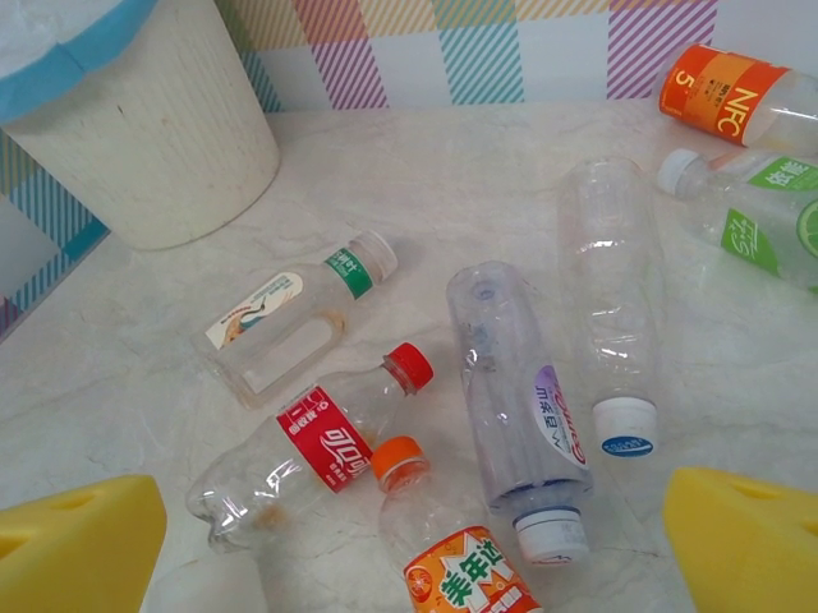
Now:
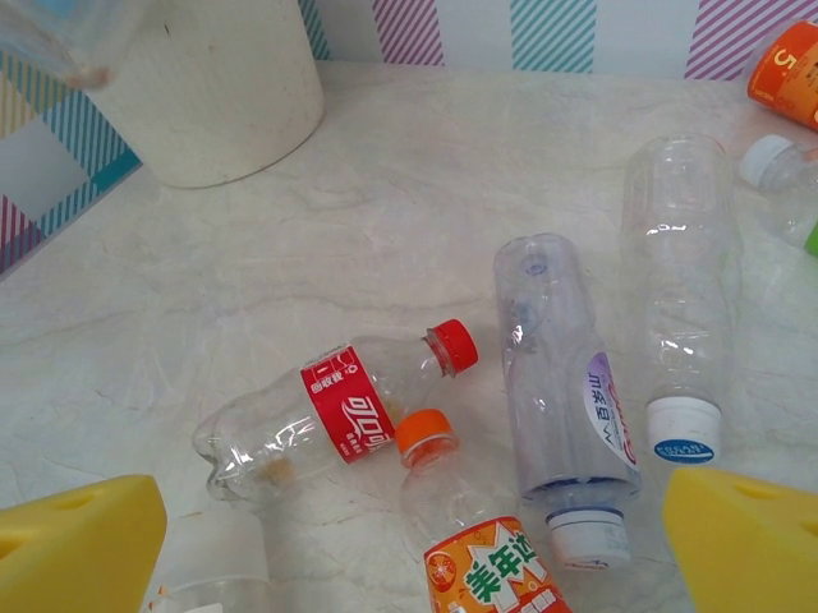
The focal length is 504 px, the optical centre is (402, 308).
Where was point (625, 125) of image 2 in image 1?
[558, 148]
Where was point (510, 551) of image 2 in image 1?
[478, 557]
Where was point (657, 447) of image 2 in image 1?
[604, 445]
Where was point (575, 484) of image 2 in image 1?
[533, 489]
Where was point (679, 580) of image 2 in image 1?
[638, 563]
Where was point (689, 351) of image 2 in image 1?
[624, 355]
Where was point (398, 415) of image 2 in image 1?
[372, 439]
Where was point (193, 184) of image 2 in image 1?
[162, 246]
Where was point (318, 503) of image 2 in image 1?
[309, 537]
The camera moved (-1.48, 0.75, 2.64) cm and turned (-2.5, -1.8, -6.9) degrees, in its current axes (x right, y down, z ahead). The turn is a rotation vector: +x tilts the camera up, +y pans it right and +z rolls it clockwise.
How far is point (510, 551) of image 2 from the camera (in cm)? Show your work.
In image 1: (478, 557)
Lens distortion: small
Without the rotation = (478, 557) rotated by (2.5, 1.8, 6.9) degrees = (464, 539)
Parallax in x = 464 - 510 = -46 px
Pixels from centre = 464 - 402 = 62 px
Depth = (focal length × move right - pixels from centre × move ahead) / parallax = (504 × (-1.48) - 62 × 2.64) / (-46) = (-745.92 - 163.68) / (-46) = -909.6 / (-46) = 19.8 cm
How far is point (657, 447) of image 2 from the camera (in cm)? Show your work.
In image 1: (604, 445)
Lens distortion: small
Without the rotation = (604, 445) rotated by (2.5, 1.8, 6.9) degrees = (603, 447)
Parallax in x = 603 - 657 = -54 px
Pixels from centre = 603 - 402 = 201 px
Depth = (focal length × move right - pixels from centre × move ahead) / parallax = (504 × (-1.48) - 201 × 2.64) / (-54) = (-745.92 - 530.64) / (-54) = -1276.56 / (-54) = 23.6 cm
